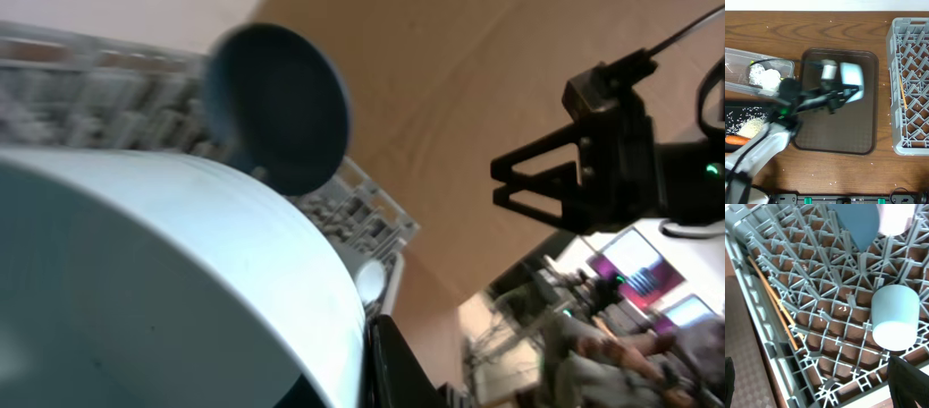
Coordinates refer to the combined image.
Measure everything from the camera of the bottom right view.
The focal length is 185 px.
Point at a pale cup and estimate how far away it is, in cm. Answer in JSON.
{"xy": [894, 314], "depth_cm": 25.3}
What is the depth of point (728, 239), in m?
0.390
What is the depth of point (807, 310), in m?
0.398
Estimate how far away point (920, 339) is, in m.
0.317
